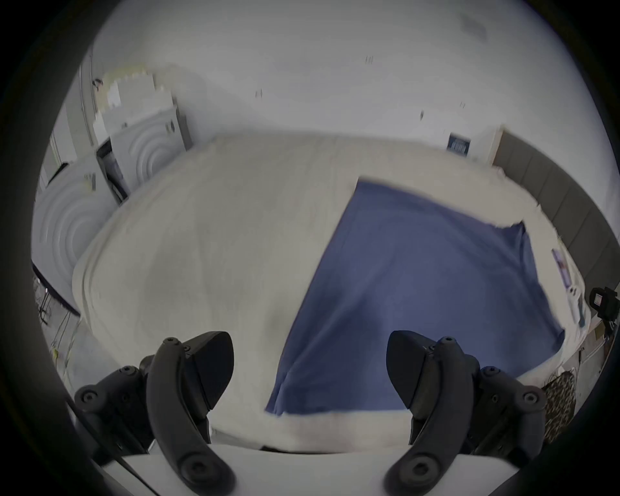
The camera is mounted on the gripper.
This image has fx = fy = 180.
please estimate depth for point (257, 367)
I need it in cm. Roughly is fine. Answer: 18
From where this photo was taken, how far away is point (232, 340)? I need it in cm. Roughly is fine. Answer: 21
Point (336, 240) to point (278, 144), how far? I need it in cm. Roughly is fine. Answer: 63
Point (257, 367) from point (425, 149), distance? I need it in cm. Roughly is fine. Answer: 107
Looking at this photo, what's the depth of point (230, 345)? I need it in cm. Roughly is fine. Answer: 10
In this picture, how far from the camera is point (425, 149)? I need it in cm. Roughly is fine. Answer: 73
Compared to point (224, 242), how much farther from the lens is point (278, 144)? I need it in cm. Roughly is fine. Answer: 40
